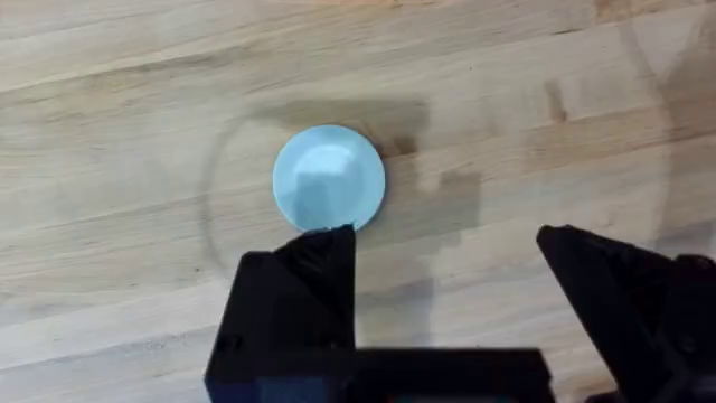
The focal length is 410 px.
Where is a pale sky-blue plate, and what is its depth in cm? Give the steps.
Location: (330, 183)
Edge pixels: (272, 180), (385, 176)
Apparent size = √((385 - 272)² + (180 - 176)²) = 113 px
Physical size ≈ 11.6 cm
Depth = focal length · physical size / apparent size = 410 · 11.6 / 113 = 42.1 cm
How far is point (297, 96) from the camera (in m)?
0.413
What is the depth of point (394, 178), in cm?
42.9
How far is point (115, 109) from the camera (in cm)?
40.5
